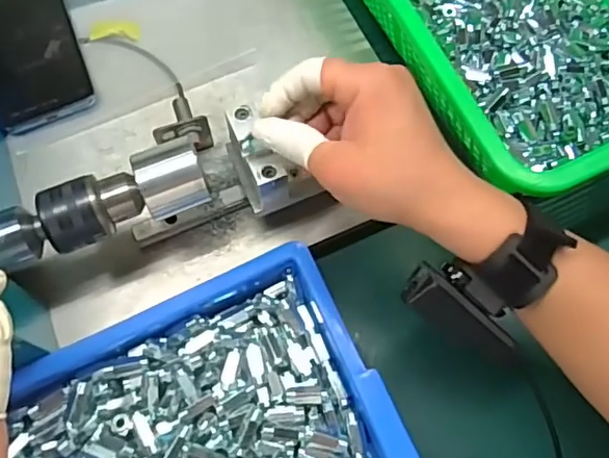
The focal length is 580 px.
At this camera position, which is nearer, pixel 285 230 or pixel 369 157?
pixel 369 157

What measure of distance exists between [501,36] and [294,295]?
0.955 ft

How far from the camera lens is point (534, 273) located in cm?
31.5

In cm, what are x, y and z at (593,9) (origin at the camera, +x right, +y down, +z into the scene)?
(28.9, -21.7, 53.5)

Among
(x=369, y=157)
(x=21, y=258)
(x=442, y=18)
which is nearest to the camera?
(x=369, y=157)

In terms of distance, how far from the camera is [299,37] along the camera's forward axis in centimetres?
50.3

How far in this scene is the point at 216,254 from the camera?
437 millimetres

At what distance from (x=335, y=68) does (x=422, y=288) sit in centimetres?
13.9

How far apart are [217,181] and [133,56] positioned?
139 mm

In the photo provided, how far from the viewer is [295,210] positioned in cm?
44.1

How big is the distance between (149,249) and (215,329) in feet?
0.26

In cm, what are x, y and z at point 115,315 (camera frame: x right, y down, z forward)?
(-12.7, 5.7, 42.5)

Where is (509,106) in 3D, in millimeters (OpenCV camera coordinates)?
(168, -100, 455)

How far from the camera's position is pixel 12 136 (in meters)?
0.47

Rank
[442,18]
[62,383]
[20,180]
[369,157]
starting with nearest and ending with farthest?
[369,157] → [62,383] → [20,180] → [442,18]

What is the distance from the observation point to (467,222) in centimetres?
31.8

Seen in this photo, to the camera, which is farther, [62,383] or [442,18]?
[442,18]

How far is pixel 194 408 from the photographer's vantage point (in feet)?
1.32

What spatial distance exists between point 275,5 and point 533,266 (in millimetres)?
340

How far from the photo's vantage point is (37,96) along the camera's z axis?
47.6cm

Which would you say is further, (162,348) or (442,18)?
(442,18)

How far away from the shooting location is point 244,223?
445 mm
